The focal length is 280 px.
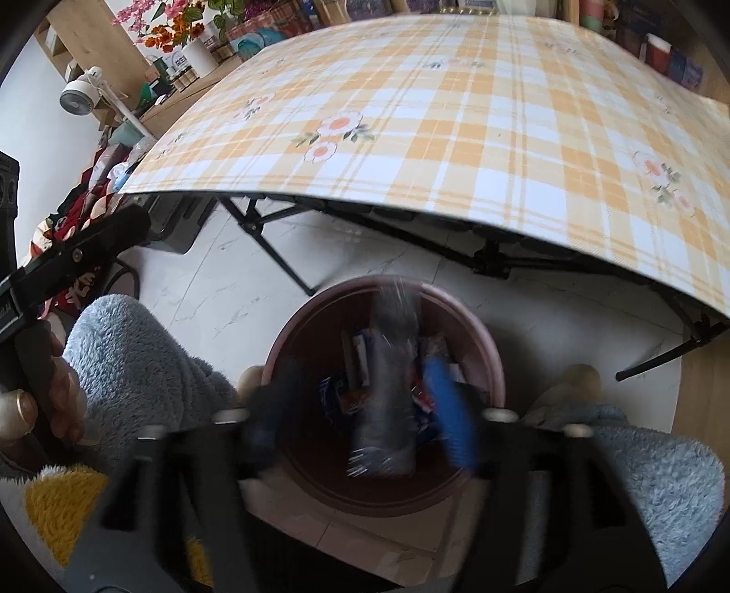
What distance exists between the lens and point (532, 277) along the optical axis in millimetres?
597

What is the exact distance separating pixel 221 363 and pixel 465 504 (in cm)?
72.9

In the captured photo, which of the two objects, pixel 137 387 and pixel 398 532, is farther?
pixel 398 532

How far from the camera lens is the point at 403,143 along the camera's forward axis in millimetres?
173

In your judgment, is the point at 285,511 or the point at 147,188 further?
the point at 285,511

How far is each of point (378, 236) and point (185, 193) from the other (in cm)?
55.8

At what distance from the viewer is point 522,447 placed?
6.1 centimetres

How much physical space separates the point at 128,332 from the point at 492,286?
27.10 inches

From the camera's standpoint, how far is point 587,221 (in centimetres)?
11.7

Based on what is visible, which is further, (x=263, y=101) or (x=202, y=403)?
(x=202, y=403)

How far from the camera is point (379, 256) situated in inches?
28.55

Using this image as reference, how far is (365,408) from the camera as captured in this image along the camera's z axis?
33.5cm

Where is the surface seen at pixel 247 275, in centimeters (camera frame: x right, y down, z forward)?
(-36.6, -5.1, 81.8)

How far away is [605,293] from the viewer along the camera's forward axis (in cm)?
52.1

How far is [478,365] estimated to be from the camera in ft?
0.937

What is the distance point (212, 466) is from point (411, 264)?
0.668m

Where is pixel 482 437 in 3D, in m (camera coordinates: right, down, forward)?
(0.034, 0.043, 0.070)
